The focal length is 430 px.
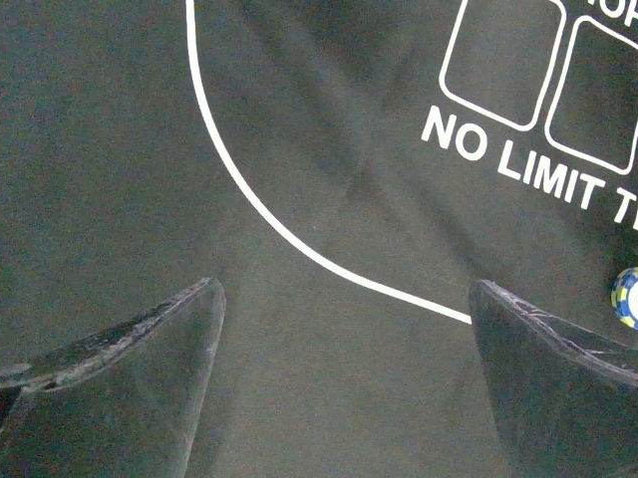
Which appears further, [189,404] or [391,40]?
[391,40]

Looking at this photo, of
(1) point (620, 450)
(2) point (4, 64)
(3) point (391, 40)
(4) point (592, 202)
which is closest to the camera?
(1) point (620, 450)

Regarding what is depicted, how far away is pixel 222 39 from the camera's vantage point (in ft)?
0.77

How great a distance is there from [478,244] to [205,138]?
168 millimetres

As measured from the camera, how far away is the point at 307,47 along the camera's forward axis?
0.792ft

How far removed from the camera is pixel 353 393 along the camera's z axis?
0.24 metres

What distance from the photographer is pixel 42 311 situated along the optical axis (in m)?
0.21

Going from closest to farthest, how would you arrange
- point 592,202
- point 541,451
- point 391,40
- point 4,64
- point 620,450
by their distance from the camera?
point 620,450
point 541,451
point 4,64
point 391,40
point 592,202

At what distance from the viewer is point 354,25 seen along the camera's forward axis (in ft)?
0.81

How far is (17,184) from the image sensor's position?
215 mm

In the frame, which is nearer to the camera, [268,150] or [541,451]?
[541,451]

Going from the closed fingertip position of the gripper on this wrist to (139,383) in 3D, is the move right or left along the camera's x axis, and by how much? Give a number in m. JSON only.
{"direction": "left", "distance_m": 0.046}

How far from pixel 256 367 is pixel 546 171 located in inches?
8.44

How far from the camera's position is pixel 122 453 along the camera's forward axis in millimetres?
87

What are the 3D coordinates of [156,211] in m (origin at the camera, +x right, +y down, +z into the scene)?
(-0.083, -0.014, 0.226)

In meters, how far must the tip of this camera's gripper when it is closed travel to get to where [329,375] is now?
0.11

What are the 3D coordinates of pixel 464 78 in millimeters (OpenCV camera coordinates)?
(89, -99, 257)

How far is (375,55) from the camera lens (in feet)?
0.81

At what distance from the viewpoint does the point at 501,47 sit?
26.2 centimetres

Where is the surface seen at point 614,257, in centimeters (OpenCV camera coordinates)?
(19.8, 1.2, 27.2)

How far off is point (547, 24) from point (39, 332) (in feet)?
1.13

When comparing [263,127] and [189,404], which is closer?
[189,404]

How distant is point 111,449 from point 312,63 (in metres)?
0.21

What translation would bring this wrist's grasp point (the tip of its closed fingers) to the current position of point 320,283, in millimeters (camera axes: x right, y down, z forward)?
(-7, 7, 89)

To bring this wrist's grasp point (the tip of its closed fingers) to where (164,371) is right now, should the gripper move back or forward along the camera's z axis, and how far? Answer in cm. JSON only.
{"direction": "back", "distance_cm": 4.3}

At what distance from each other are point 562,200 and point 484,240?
6.3 cm

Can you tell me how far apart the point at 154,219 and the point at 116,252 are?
0.02 metres
